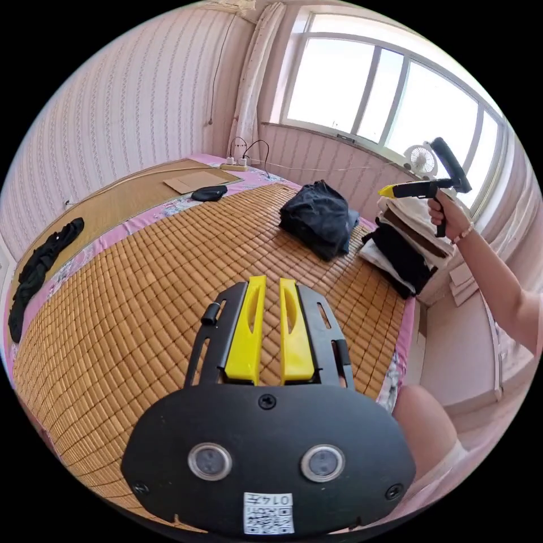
Estimate how far from the lens the spot at pixel column 370, row 378 is. I need it in centimeters. Number only.
26.3
Quick one: the spot at pixel column 302, row 362 nearer the lens than the spot at pixel column 133, row 273?
Yes
Tell me if the spot at pixel column 331, row 225 is farther away than the spot at pixel column 259, row 153.
No
So how far away from us is the spot at pixel column 182, row 337 in this picture, in centimeters? Number only.
27.1
Give me the direct distance from the spot at pixel column 370, row 378 to the spot at pixel column 205, row 219. I need it in centimeters. Number only.
66.7
Distance of the spot at pixel column 205, row 219 from the lens, in centimeters? Number only.
51.2
Kindly provide the distance between the spot at pixel column 302, row 362 and the spot at pixel column 133, row 273. I need it in centimeters. Number only.
47.4
What distance separates the spot at pixel column 331, row 225 from the spot at pixel column 182, row 337, in centimeters? Number only.
48.4
